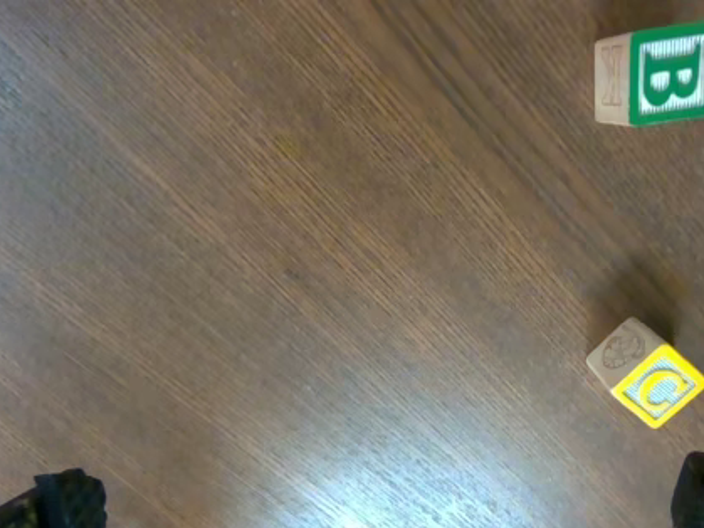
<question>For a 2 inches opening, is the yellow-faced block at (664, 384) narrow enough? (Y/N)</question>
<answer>Y</answer>
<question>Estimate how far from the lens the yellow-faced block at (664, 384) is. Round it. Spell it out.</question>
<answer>nine inches</answer>
